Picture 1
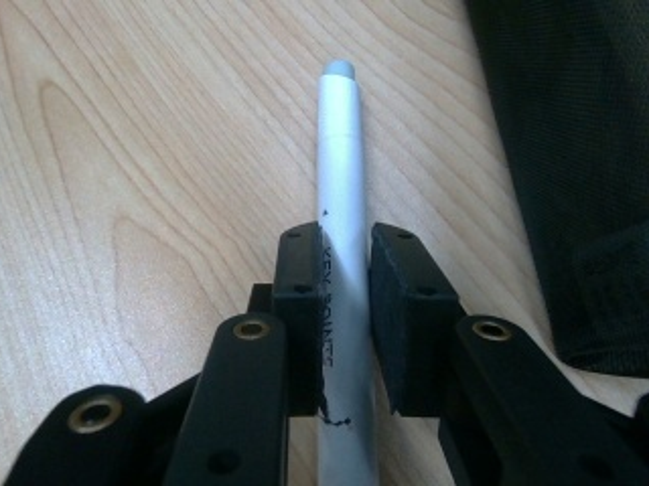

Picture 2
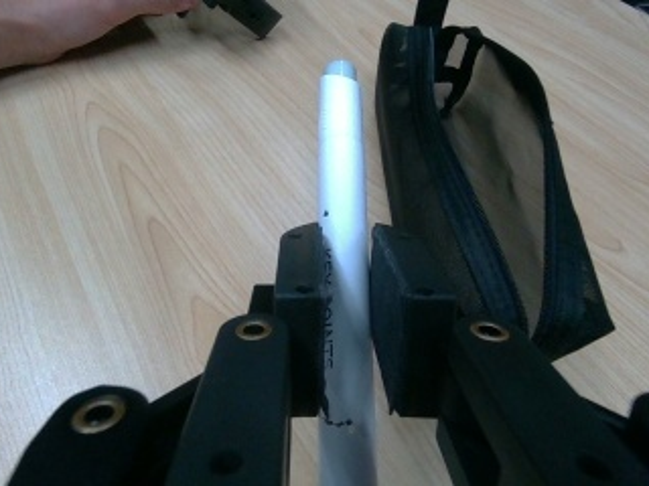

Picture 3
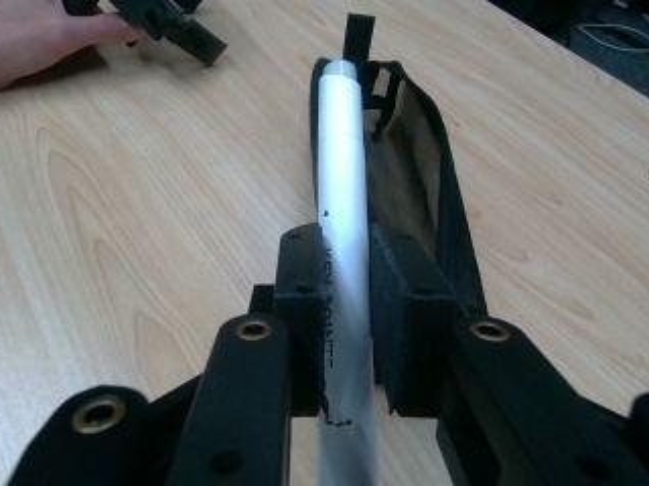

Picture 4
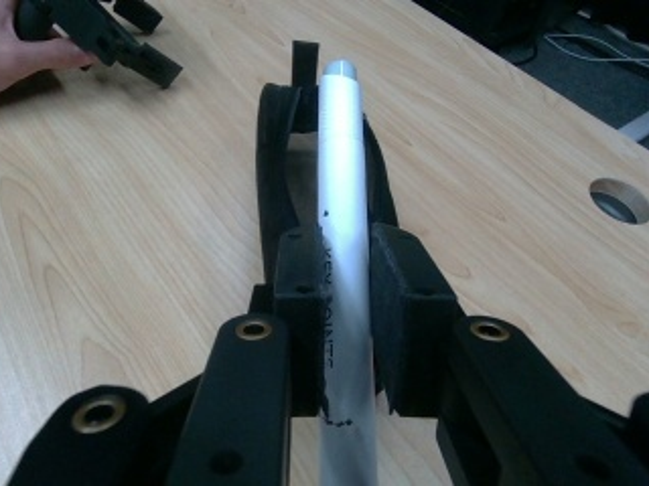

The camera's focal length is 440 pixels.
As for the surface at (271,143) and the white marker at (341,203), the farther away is the surface at (271,143).
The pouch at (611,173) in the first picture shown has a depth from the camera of eighty-five millimetres.
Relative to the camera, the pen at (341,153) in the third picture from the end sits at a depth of one hundred twenty-three millimetres.
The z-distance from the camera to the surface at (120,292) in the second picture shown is two hundred twenty-two millimetres.
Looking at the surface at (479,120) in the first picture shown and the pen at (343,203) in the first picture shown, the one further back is the surface at (479,120) in the first picture shown.
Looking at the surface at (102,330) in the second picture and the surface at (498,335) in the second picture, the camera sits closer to the surface at (498,335) in the second picture.
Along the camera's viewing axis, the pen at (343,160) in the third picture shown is one hundred twenty-two millimetres out.
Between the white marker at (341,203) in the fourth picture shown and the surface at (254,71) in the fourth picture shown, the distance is three hundred thirty-seven millimetres.
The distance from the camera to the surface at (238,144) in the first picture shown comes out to one hundred thirty millimetres.
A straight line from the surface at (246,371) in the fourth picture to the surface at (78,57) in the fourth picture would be three hundred fifty-eight millimetres long.
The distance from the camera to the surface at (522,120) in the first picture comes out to one hundred eighteen millimetres.
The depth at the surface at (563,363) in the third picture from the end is two hundred twenty-one millimetres.
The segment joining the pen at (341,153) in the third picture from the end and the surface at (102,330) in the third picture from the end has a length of one hundred fifty-eight millimetres.
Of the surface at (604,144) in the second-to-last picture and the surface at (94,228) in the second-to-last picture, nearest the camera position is the surface at (94,228) in the second-to-last picture.
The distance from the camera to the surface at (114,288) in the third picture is two hundred forty-six millimetres.
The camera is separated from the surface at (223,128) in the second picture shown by two hundred ninety-four millimetres.
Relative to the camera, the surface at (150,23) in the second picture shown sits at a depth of three hundred sixty millimetres.
